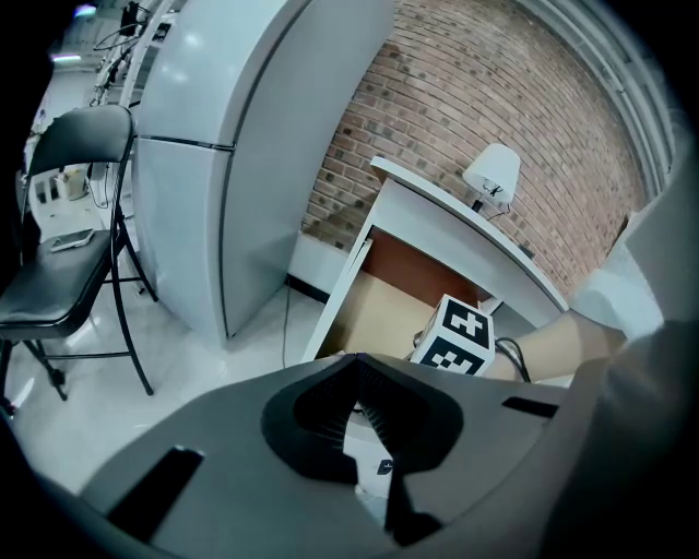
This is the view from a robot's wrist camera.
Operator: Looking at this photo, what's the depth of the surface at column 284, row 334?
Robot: That's 73.8 centimeters.
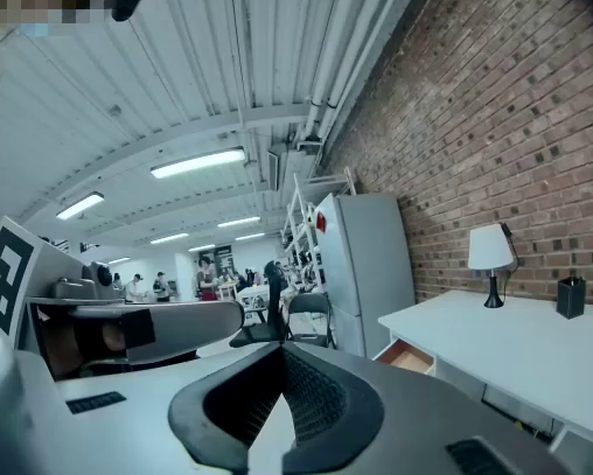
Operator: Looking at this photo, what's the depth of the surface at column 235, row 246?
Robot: That's 418.0 centimeters.
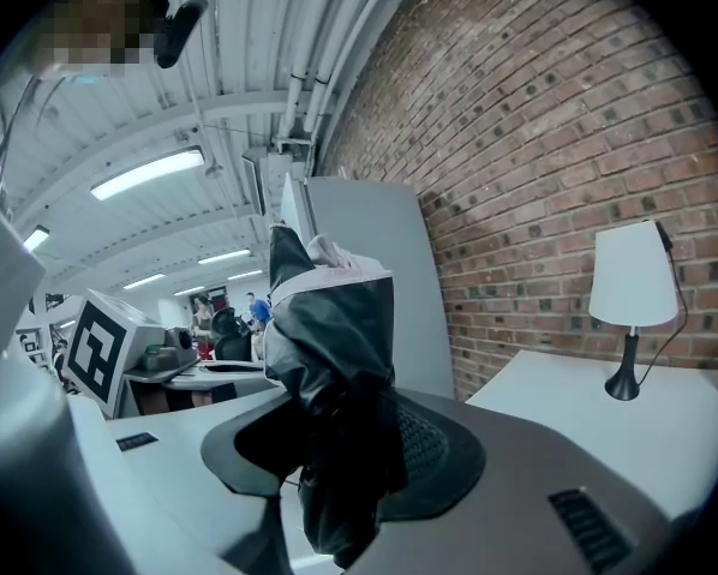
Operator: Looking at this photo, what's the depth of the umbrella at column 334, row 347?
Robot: That's 8.5 centimeters.
